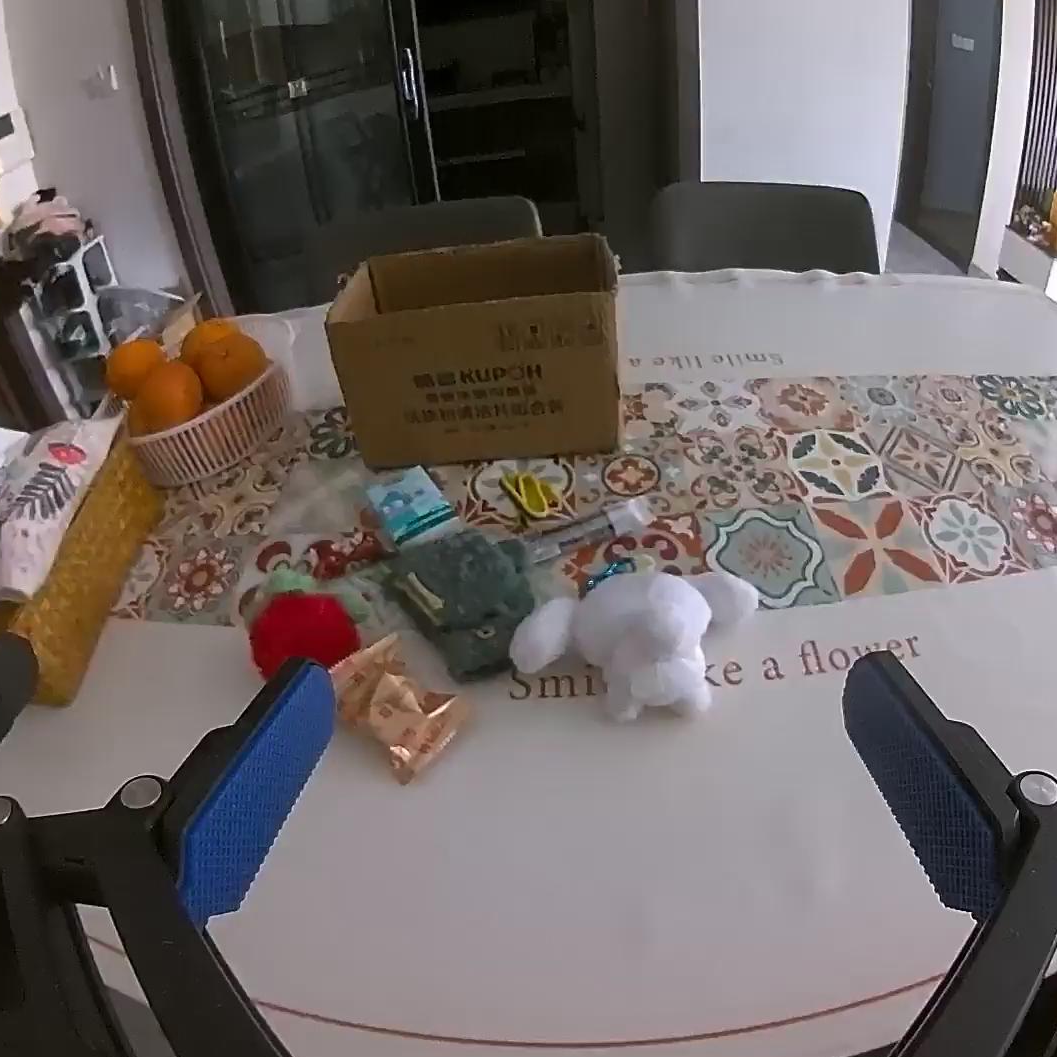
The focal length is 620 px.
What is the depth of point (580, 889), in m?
0.274
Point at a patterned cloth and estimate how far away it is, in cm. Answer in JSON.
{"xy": [819, 489], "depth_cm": 49.2}
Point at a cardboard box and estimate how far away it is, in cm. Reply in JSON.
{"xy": [464, 353], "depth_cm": 46.5}
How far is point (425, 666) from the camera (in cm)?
38.7
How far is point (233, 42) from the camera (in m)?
1.221
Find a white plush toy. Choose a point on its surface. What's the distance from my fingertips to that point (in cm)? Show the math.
Where the fingertips would meet: at (592, 650), depth ≈ 12.9 cm
White plush toy: at (641, 624), depth ≈ 33.9 cm
Ahead = object depth - fingertip depth = 33.9 - 12.9 = 21.0 cm
Right of the fingertips ≈ 2.9 cm
Down from the fingertips ≈ 4.4 cm
Straight-line distance = √(ahead² + right² + down²) = √(21.0² + 2.9² + 4.4²) = 21.7 cm
